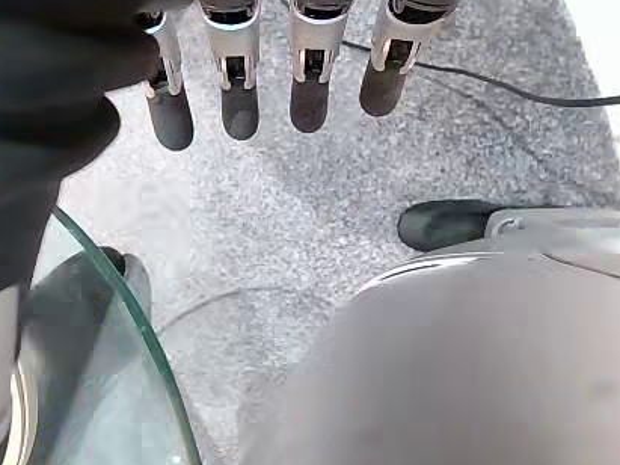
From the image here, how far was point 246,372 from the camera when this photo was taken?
0.762 metres

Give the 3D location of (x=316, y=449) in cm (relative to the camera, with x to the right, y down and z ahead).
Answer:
(0.2, 7.6, 16.8)

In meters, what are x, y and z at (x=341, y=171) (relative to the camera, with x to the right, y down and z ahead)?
(0.045, -0.089, 0.696)

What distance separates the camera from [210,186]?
0.748 metres

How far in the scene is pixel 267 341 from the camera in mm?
748

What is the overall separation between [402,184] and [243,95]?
54.7 cm

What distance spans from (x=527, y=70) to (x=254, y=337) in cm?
53.8

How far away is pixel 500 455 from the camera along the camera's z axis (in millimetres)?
141

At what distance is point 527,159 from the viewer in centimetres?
64.5

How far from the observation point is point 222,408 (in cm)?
77.9

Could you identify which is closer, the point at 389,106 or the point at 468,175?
the point at 389,106

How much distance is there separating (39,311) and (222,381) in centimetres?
48.2

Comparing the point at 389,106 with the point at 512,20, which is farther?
the point at 512,20

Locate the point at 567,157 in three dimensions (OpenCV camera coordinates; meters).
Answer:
(0.324, -0.094, 0.636)

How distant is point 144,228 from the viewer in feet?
2.582

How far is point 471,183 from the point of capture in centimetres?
65.9

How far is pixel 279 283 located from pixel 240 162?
0.198 meters

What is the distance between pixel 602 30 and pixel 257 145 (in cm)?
46.5

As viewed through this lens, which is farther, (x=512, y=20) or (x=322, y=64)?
(x=512, y=20)

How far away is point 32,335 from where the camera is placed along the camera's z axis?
337 mm

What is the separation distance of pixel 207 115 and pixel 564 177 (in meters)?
0.506
